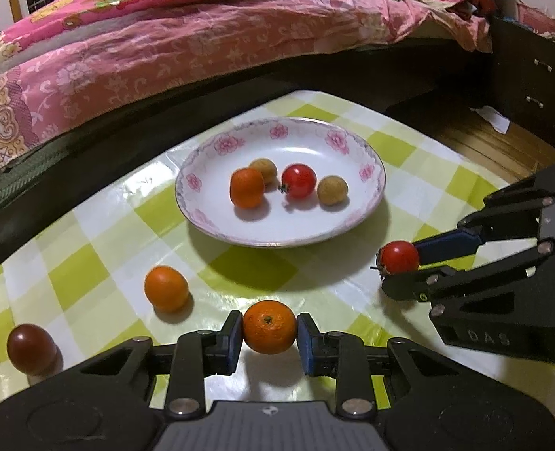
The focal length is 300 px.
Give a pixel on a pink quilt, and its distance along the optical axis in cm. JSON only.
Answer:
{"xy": [148, 55], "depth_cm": 27.8}

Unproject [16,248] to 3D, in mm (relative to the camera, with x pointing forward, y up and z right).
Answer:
(246, -19, -310)

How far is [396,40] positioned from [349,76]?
166 millimetres

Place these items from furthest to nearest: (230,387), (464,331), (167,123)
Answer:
(167,123) → (230,387) → (464,331)

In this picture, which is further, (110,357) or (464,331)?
(464,331)

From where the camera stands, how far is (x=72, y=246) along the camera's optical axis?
0.24 metres

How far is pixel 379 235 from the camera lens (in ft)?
0.77

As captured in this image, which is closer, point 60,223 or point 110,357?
point 110,357

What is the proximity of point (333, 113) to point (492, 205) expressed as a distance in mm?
274

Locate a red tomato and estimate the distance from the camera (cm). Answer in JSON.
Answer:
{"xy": [298, 180], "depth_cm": 24.5}

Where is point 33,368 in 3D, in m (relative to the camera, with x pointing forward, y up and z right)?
(0.135, -0.097, -0.173)

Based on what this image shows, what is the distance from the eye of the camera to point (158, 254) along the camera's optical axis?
0.23 metres

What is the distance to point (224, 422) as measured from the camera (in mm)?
52

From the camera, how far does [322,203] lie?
0.821 ft

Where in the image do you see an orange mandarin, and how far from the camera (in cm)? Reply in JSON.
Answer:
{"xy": [269, 326], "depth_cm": 13.7}

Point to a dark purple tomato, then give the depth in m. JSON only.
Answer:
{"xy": [31, 348], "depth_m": 0.137}

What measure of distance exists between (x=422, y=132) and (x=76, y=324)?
1.03m

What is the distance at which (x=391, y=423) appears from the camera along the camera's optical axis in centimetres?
4.9

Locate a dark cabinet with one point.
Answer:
(537, 82)

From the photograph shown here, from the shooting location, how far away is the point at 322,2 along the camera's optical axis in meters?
0.39

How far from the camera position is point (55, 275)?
0.710 ft

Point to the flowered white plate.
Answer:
(362, 197)

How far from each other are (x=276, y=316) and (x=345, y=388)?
0.08 meters
